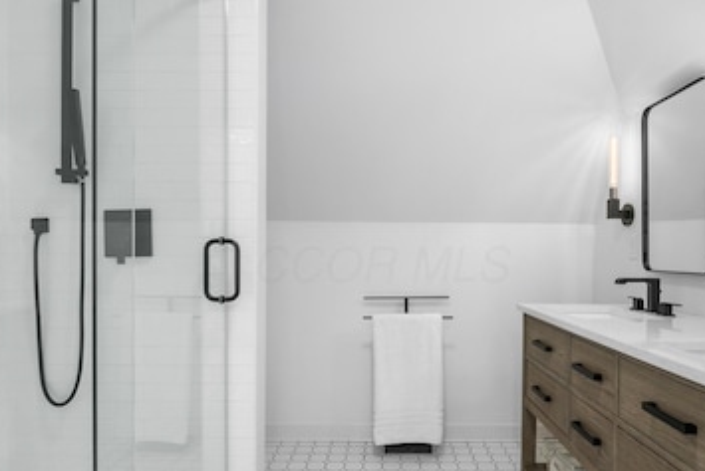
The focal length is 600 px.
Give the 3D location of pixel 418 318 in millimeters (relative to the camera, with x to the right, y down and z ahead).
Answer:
(354, 448, 3157)

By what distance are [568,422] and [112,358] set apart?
150cm

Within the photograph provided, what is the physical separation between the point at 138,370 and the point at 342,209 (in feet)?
6.39

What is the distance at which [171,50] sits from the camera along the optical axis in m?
1.81

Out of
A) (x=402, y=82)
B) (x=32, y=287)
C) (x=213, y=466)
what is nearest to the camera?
(x=32, y=287)

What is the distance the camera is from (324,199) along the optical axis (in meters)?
3.29

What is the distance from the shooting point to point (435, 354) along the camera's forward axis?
3.12 m

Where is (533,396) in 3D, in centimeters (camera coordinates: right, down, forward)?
(78, 70, 252)

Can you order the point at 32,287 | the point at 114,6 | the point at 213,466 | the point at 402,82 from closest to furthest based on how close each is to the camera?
the point at 114,6
the point at 32,287
the point at 213,466
the point at 402,82

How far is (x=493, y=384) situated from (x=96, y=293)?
2.53m

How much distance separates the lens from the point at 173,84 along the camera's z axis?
183cm

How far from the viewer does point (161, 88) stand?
1.73 metres

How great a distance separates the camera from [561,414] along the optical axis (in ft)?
6.98

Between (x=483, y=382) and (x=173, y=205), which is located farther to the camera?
(x=483, y=382)

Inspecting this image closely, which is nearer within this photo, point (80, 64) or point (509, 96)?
point (80, 64)

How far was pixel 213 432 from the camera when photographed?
2.10 m

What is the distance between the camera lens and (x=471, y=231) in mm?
3356

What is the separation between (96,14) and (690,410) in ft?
4.96

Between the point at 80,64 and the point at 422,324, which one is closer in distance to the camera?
the point at 80,64

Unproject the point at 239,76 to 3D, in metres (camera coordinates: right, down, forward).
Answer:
(-0.41, -0.58, 2.27)

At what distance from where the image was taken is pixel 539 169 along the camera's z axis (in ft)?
10.2

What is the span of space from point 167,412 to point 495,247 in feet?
7.07

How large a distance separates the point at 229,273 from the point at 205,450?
62cm
